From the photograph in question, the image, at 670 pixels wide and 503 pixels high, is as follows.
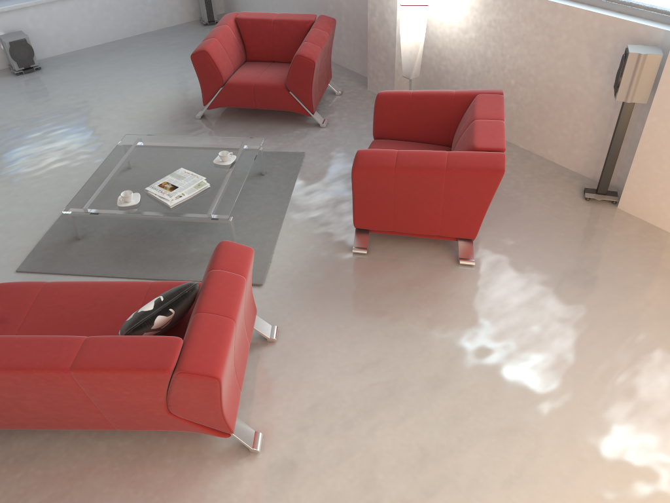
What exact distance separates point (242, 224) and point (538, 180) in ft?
7.63

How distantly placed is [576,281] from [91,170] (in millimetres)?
3885

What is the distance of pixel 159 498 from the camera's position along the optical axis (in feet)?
8.64

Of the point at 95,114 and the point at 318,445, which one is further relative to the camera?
the point at 95,114

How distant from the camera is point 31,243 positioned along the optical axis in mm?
4142

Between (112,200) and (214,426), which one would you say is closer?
(214,426)

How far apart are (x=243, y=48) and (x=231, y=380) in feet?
13.0

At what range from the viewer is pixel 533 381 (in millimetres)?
3067

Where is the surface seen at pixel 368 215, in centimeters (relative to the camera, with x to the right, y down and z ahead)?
(22, -24, 385)

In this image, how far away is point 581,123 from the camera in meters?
4.42

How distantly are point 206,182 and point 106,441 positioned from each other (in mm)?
1893

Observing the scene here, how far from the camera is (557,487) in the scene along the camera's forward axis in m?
2.61

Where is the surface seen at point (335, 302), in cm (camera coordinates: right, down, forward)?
(1, 31, 358)

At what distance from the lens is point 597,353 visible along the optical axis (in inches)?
126

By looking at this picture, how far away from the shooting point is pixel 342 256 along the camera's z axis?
3.92 metres

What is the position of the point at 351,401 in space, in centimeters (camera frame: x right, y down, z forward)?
(8, 78, 301)

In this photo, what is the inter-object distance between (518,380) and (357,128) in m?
2.99

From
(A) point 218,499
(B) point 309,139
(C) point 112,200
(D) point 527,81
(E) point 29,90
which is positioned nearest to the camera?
(A) point 218,499

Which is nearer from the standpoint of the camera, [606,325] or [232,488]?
[232,488]

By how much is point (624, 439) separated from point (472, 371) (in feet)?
2.56

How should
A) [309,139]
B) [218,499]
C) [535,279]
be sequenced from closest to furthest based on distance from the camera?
[218,499] < [535,279] < [309,139]

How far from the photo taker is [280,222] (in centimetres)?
423

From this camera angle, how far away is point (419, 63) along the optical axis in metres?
5.11
